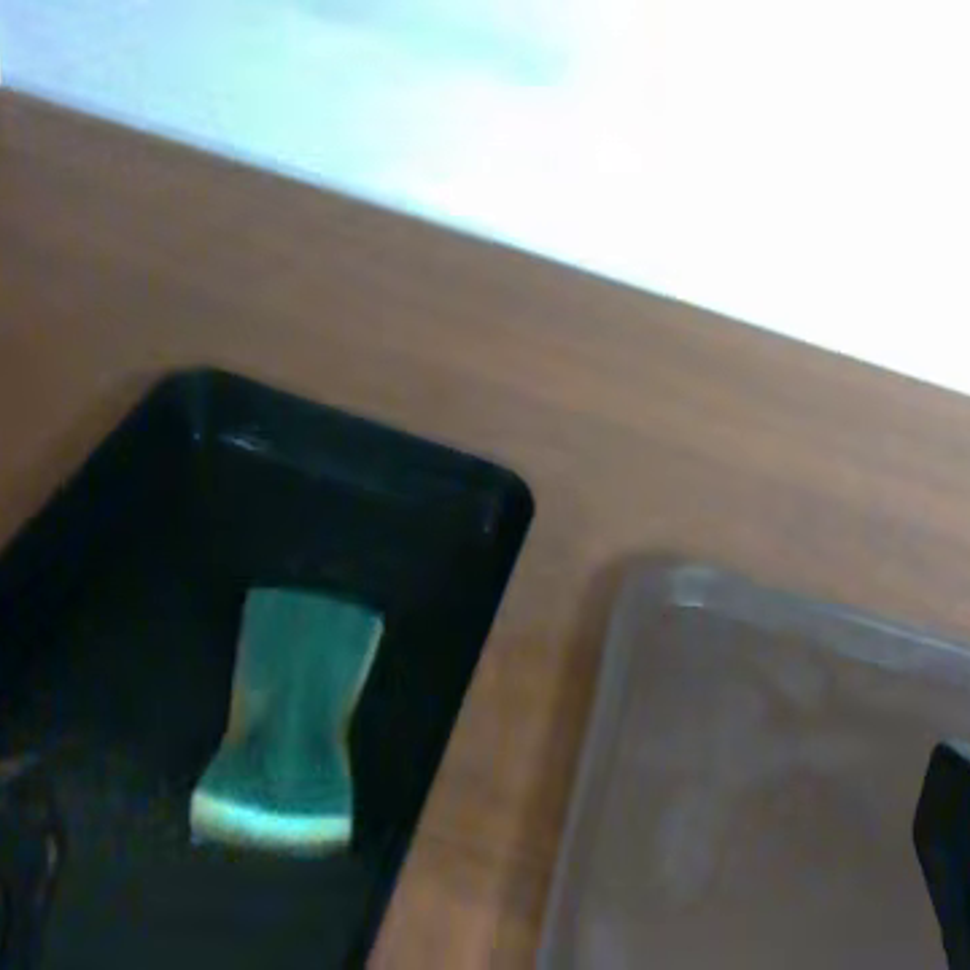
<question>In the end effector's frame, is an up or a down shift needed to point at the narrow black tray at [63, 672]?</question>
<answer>Down.</answer>
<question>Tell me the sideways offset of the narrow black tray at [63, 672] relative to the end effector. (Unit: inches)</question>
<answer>6.7 in left.</answer>
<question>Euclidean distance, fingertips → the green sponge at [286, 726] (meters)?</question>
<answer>Around 0.239 m.</answer>
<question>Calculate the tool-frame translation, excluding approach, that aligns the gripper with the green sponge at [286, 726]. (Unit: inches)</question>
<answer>3.0 in left / 5.7 in down.</answer>
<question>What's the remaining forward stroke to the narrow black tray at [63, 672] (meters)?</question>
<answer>Around 0.205 m.</answer>
